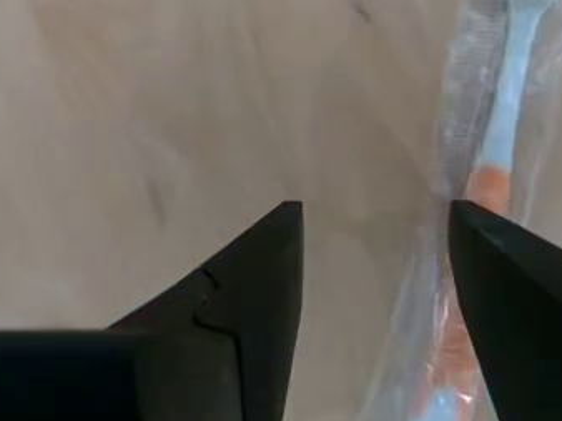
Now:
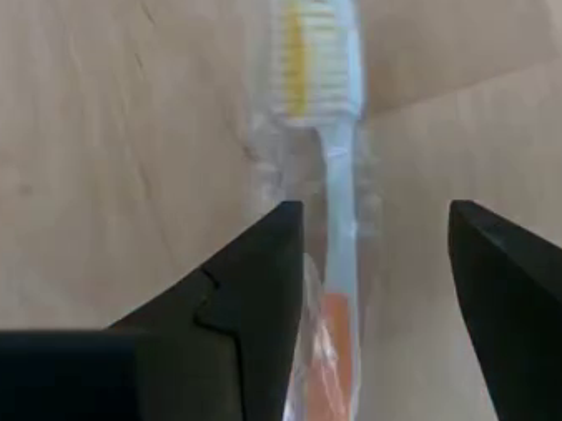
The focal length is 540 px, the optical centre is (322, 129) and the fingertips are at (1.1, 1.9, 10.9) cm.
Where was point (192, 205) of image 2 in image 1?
[305, 67]
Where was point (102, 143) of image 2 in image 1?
out of view
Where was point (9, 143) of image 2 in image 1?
out of view
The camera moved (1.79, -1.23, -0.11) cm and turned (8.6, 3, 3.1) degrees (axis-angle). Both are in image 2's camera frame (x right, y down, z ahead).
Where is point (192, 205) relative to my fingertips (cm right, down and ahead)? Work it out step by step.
Same point in image 1: (305, 67)
Lens distortion: small
Corrected for the turn = (305, 67) rotated by (-8.6, -3, -3.1) degrees = (276, 150)
Parallax in x = 276 - 192 = 84 px
Pixels from centre = 276 - 322 = -46 px
Depth = (focal length * move right - pixels from centre * move ahead) / parallax = (540 * 1.79 - (-46) * (-0.11)) / 84 = (966.6 - 5.06) / 84 = 961.54 / 84 = 11.4 cm
Right of the camera = (x - centre x) * depth / focal length = (192 - 322) * 11.4 / 540 = -2.7 cm
Down from the camera = (y - centre y) * depth / focal length = (205 - 129) * 11.4 / 540 = 1.6 cm
From the fingertips = (right, down, depth) - fingertips = (-2.7, 1.6, 11.4) - (1.1, 1.9, 10.9) = (-3.8, -0.3, 0.5) cm
Would closing now pinch that exact spot? maybe
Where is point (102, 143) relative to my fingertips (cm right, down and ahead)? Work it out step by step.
Same point in image 1: out of view, so can't triangulate
Estimated depth ≈ 11.9 cm
Right of the camera = (x - centre x) * depth / focal length = (102 - 322) * 11.9 / 540 = -4.8 cm
Down from the camera = (y - centre y) * depth / focal length = (143 - 129) * 11.9 / 540 = 0.3 cm
From the fingertips = (right, down, depth) - fingertips = (-4.8, 0.3, 11.9) - (1.1, 1.9, 10.9) = (-5.9, -1.6, 1.0) cm
Would closing now pinch that exact spot? no
